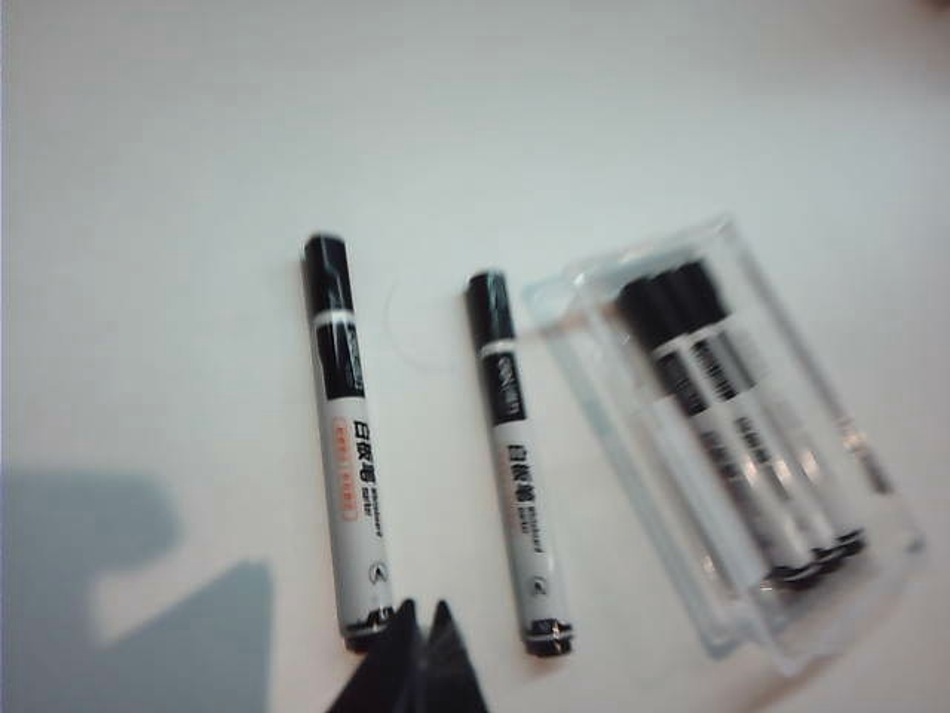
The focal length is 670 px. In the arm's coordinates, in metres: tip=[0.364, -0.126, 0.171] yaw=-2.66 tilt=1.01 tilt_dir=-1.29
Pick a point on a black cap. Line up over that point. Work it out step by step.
Black cap: at (490, 312)
Spot straight below the gripper: (315, 664)
Error right in the picture ≈ 0.048 m
Error up in the picture ≈ 0.127 m
Picture right, in the arm's axes = (cos(yaw), sin(yaw)) = (cos(-2.66), sin(-2.66)) = (-0.886, -0.463)
Picture up, in the arm's axes = (-sin(yaw), cos(yaw)) = (0.463, -0.886)
Move = error right × picture right + error up × picture up = 0.048 × (-0.886, -0.463) + 0.127 × (0.463, -0.886) = (0.016, -0.135) m
New position = tip + move = (0.364, -0.126) + (0.016, -0.135) = (0.380, -0.261) m
Length of the move = √(0.016² + (-0.135)²) = 0.136 m
Lined up before the move (within 0.02 m)? 0.136 ≥ 0.02, so no
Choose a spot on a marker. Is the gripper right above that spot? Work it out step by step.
Marker: at (545, 630)
Spot straight below the gripper: (315, 664)
Error right in the picture ≈ 0.072 m
Error up in the picture ≈ 0.012 m
Picture right, in the arm's axes = (cos(yaw), sin(yaw)) = (cos(-2.66), sin(-2.66)) = (-0.886, -0.463)
Picture up, in the arm's axes = (-sin(yaw), cos(yaw)) = (0.463, -0.886)
Move = error right × picture right + error up × picture up = 0.072 × (-0.886, -0.463) + 0.012 × (0.463, -0.886) = (-0.058, -0.044) m
New position = tip + move = (0.364, -0.126) + (-0.058, -0.044) = (0.306, -0.170) m
Length of the move = √((-0.058)² + (-0.044)²) = 0.073 m
Lined up (within 0.02 m)? 0.073 ≥ 0.02, so no
